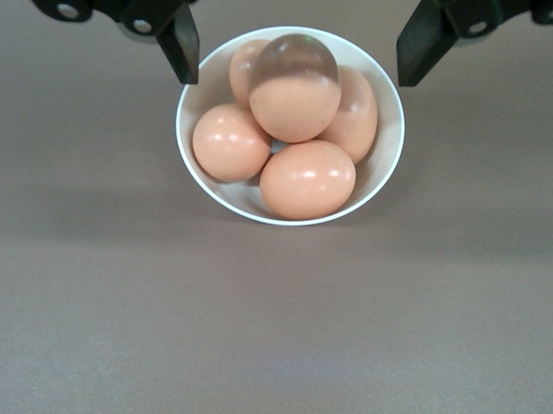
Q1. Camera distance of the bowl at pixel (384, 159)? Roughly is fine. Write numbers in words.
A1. Seven inches

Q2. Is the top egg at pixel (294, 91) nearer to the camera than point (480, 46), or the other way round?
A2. The top egg at pixel (294, 91)

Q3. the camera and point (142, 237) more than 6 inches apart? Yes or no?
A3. Yes

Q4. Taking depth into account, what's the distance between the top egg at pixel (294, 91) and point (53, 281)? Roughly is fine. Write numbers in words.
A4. Seven inches

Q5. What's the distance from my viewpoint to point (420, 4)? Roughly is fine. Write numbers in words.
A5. Five inches

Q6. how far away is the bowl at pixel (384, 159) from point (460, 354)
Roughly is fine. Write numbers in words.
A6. Four inches

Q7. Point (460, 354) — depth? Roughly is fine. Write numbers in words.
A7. Seven inches

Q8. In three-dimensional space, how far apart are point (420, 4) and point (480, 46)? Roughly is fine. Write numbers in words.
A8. Six inches

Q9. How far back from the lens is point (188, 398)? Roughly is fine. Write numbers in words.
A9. Seven inches

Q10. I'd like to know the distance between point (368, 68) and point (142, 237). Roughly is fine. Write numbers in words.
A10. Six inches

